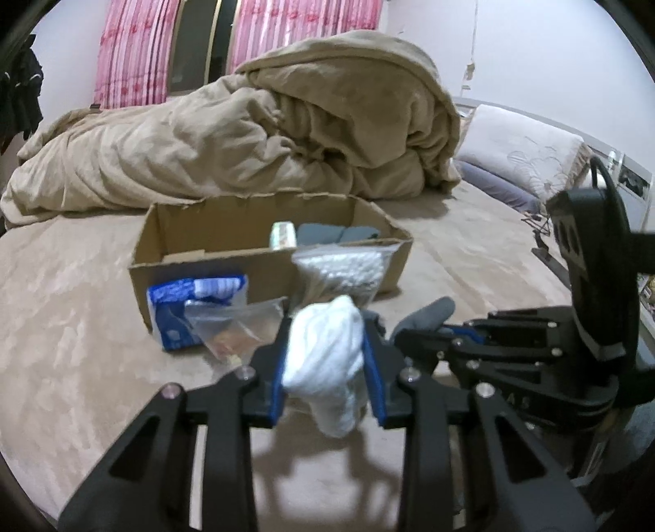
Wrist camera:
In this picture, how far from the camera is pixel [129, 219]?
12.5 inches

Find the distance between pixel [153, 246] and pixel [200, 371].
5.3 inches

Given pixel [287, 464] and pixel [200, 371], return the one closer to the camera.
pixel [287, 464]

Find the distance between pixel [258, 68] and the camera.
15.5 inches

